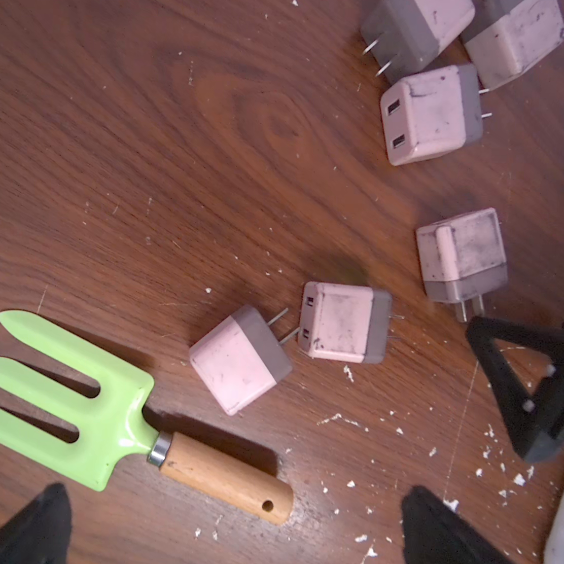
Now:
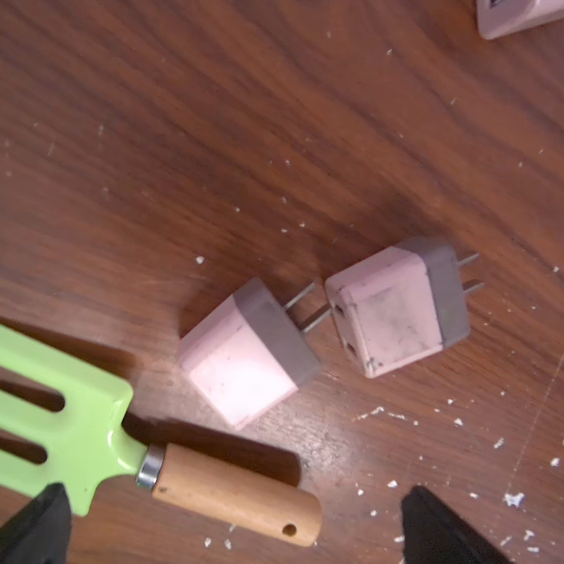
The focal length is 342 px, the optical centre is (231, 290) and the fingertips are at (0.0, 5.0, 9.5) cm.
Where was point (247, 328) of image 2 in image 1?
[242, 334]
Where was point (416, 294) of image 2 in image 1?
[360, 310]
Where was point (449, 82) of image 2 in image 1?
[373, 188]
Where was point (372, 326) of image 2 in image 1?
[328, 315]
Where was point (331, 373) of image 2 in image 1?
[301, 383]
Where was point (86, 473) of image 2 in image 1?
[109, 451]
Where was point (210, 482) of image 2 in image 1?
[207, 461]
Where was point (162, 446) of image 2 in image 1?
[170, 433]
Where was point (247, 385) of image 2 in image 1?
[240, 377]
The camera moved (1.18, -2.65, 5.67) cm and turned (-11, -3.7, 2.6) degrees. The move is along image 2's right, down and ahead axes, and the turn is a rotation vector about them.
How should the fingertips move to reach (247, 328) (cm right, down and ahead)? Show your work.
Same point in image 1: (242, 334)
Lens distortion: small
With the camera's turn undone = (242, 334) rotated by (11, 3.7, -2.6) degrees = (265, 267)
Parallax in y = 267 - 328 = -61 px
Pixels from centre = 267 - 290 = -23 px
Depth = (focal length * move down - pixels from centre * move ahead) / parallax = (342 * (-2.65) - (-23) * 5.67) / (-61) = (-906.3 - (-130.41)) / (-61) = -775.89 / (-61) = 12.7 cm
Right of the camera = (x - centre x) * depth / focal length = (247 - 231) * 12.7 / 342 = 0.6 cm
Down from the camera = (y - centre y) * depth / focal length = (328 - 290) * 12.7 / 342 = 1.4 cm
From the fingertips = (right, down, depth) - fingertips = (0.6, 1.4, 12.7) - (0.0, 5.0, 9.5) = (0.6, -3.6, 3.2) cm
Between the fingers? no
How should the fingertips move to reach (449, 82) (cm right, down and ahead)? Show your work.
Same point in image 1: (373, 188)
Lens distortion: small
With the camera's turn undone = (373, 188) rotated by (11, 3.7, -2.6) degrees = (406, 99)
Parallax in x = 406 - 449 = -43 px
Pixels from centre = 406 - 231 = 175 px
Depth = (focal length * move right - pixels from centre * move ahead) / parallax = (342 * 1.18 - 175 * 5.67) / (-43) = (403.56 - 992.25) / (-43) = -588.69 / (-43) = 13.7 cm
Right of the camera ≈ 8.7 cm
Down from the camera ≈ -7.8 cm
From the fingertips = (right, down, depth) - fingertips = (8.7, -7.8, 13.7) - (0.0, 5.0, 9.5) = (8.7, -12.8, 4.2) cm
Between the fingers? no
